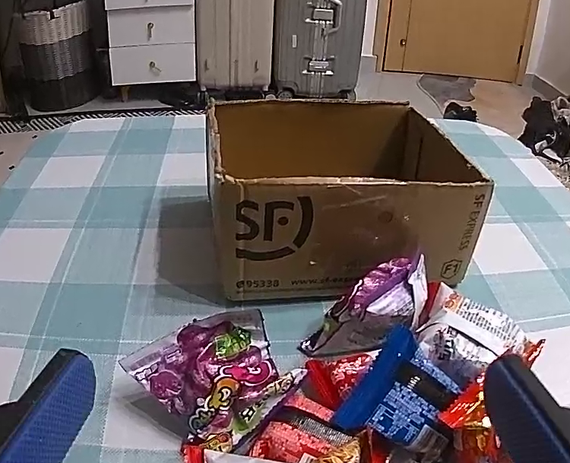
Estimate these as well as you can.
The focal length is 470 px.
Of point 540,118 and the table @ 58,230, which is a longer way from the camera?
=> Point 540,118 is further.
Of point 467,62 and the purple candy bag @ 210,375, which is a longer way from the camera?
=> Point 467,62 is further.
Of point 86,287 and point 410,404, which is a longer way from the camera?
=> Point 86,287 is further.
Of point 311,140 and point 536,58, which is a longer way from the camera?
=> Point 536,58 is further.
So how far away from us is point 235,299 in this picture, in m? No need to be exact.
=> Around 0.41 metres.
Quick check: how far is the table @ 58,230 from the purple candy bag @ 210,375, in m? No need to be exact.
=> About 0.31 metres apart.
How far are point 410,404 and point 540,118 from each other, in m? No need to be exact.
=> They're about 2.35 metres apart.
